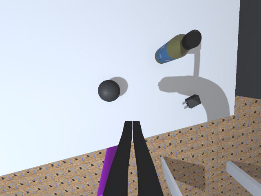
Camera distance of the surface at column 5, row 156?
0.332 metres.
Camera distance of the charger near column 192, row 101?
0.326 metres.
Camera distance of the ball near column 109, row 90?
0.245 metres.
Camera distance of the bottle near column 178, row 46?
0.189 metres.
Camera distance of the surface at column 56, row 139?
0.333 metres.
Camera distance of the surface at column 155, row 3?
0.266 metres.
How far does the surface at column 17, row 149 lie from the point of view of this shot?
0.329 metres.
